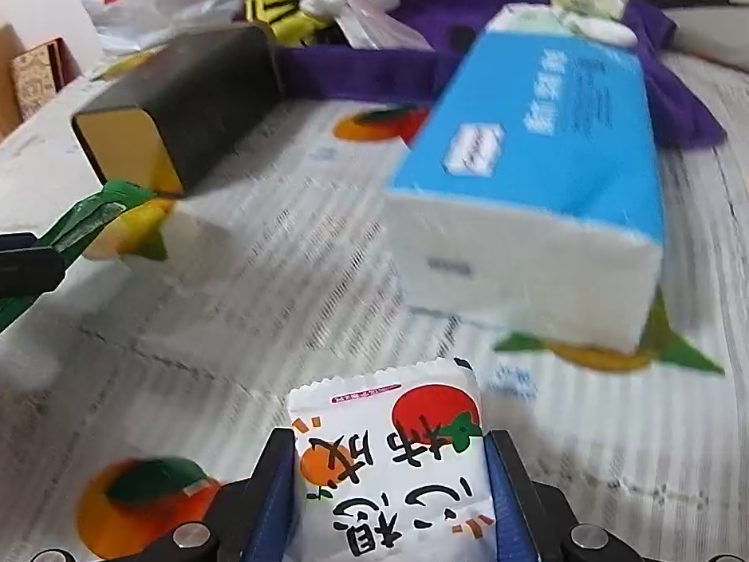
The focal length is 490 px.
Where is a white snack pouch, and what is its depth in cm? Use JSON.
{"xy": [391, 460], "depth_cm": 10.5}
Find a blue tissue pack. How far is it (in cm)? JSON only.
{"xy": [524, 211], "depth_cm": 13.3}
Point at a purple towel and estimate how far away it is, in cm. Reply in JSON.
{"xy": [449, 9], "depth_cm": 39.8}
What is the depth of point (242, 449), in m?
0.155
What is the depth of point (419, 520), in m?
0.099
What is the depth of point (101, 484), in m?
0.149
